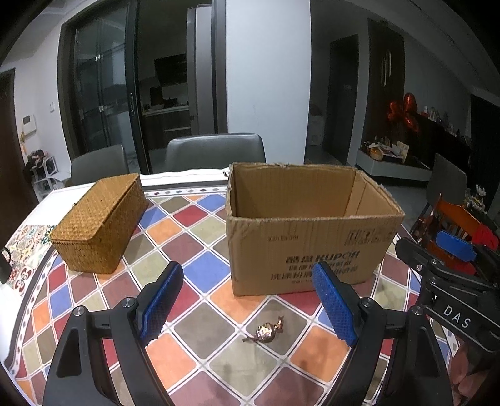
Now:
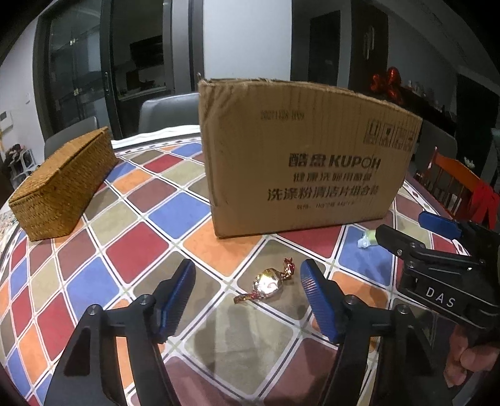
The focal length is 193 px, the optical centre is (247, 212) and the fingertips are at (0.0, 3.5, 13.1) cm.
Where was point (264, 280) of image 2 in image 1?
[263, 329]
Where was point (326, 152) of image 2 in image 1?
[314, 254]
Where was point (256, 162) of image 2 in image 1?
[264, 262]
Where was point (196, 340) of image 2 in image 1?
[216, 362]
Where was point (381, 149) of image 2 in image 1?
[360, 246]
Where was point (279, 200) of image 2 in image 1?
[278, 279]
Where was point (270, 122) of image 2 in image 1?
[274, 242]
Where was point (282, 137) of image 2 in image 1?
[282, 249]
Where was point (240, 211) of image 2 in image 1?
[251, 284]
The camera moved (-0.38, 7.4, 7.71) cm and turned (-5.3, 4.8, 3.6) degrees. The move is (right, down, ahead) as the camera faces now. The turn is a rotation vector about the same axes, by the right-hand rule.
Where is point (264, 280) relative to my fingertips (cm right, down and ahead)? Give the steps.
Match in image 1: (263, 329)
Lens distortion: too large to triangulate
Estimated depth ≈ 14.8 cm
Right of the camera ≈ 1.3 cm
Down from the camera ≈ 5.5 cm
Offset = (right, down, depth) − fingertips = (1.3, 5.5, 14.8) − (0.0, 3.5, 13.1) = (1.3, 2.0, 1.7) cm
Between the fingers? no
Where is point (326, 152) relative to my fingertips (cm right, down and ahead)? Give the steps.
Match in image 1: (314, 254)
Lens distortion: too large to triangulate
Estimated depth ≈ 14.3 cm
Right of the camera ≈ 6.5 cm
Down from the camera ≈ -4.9 cm
Offset = (right, down, depth) − fingertips = (6.5, -4.9, 14.3) − (0.0, 3.5, 13.1) = (6.5, -8.4, 1.2) cm
Between the fingers? no
